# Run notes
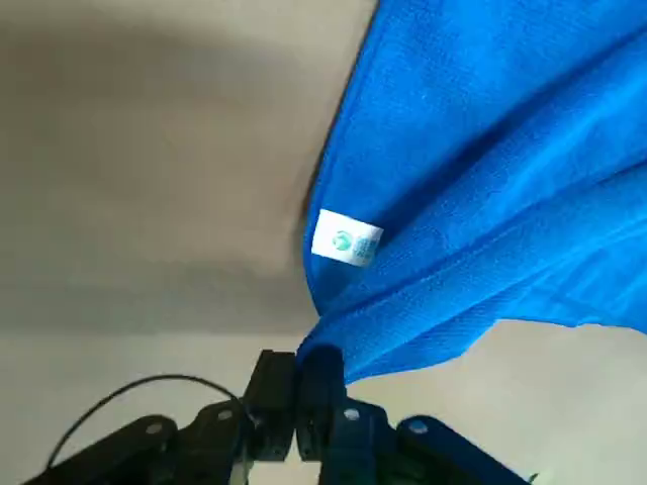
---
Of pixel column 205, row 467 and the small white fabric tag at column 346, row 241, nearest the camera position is pixel column 205, row 467.
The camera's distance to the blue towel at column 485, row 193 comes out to 19 centimeters.
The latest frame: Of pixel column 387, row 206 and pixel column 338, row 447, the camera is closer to pixel column 338, row 447.
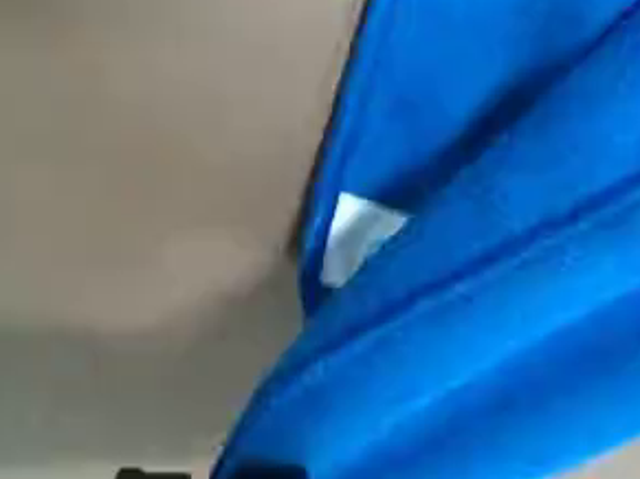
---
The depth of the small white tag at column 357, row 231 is 19 centimeters.
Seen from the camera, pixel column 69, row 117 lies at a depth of 16 centimeters.
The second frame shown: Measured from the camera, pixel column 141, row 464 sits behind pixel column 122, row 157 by 4 centimeters.
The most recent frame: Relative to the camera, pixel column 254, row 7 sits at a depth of 16 centimeters.
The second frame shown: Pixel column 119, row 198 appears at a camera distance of 17 centimeters.
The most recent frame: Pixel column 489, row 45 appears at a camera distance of 18 centimeters.
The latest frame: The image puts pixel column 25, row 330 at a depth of 18 centimeters.
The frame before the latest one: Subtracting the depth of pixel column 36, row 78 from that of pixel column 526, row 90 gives 5 centimeters.
